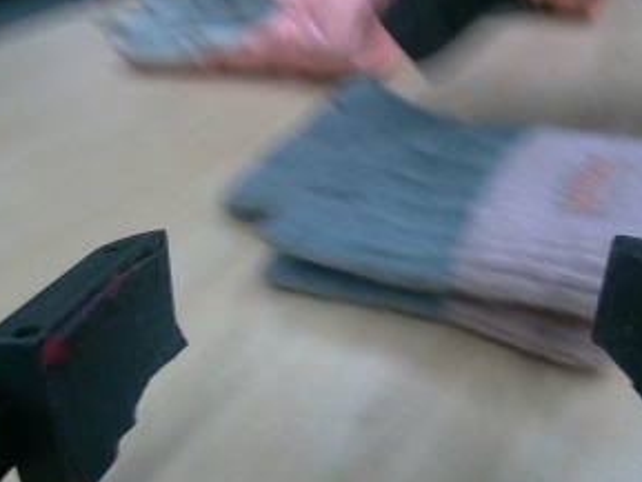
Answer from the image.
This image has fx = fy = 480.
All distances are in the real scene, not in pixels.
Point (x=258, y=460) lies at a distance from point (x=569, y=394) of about 3 inches.
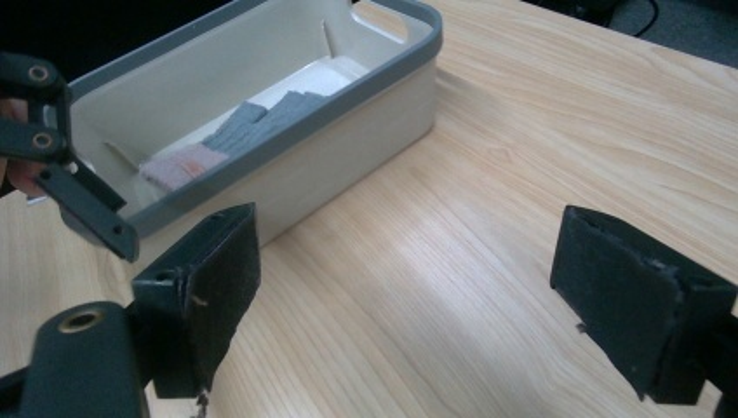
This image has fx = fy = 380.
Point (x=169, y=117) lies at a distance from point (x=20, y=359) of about 9 inches.
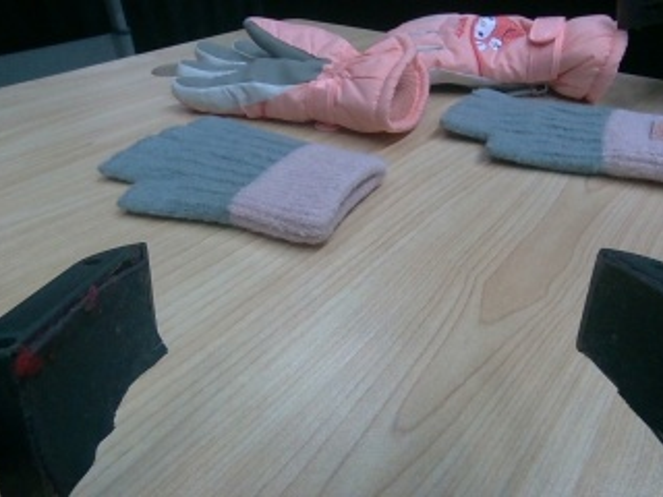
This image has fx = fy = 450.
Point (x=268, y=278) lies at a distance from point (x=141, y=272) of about 4 inches.
